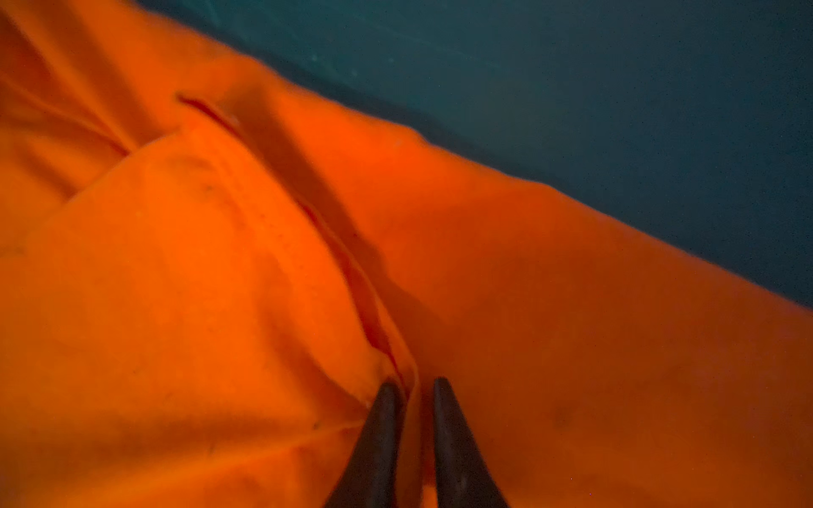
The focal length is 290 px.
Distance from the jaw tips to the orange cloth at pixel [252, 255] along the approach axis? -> 1.7 centimeters
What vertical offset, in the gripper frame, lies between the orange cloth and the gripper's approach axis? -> 4.3 centimeters up
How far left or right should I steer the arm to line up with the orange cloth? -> 4.7 centimeters to the left
